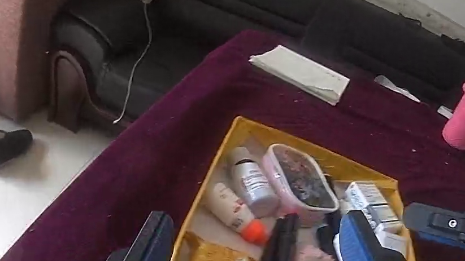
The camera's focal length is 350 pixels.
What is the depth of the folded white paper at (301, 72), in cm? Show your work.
True size ≈ 18.3 cm
Edges: (263, 53), (343, 93)
Size in the image = √((343 - 263)² + (93 - 53)²) = 89 px
Distance from the camera = focal length · true size / size in the image = 350 · 18.3 / 89 = 72.0 cm
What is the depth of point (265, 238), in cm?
30.0
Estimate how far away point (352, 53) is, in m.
1.56
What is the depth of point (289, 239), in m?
0.30
